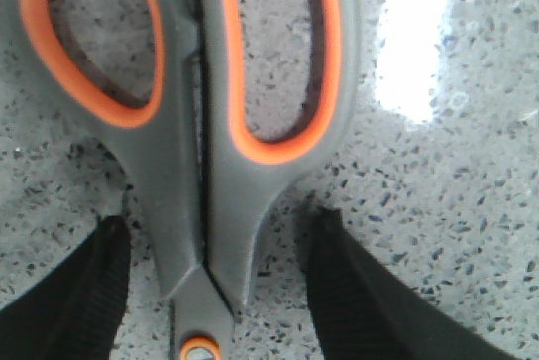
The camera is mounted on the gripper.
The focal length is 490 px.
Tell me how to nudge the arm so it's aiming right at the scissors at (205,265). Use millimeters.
4 mm left / 6 mm down
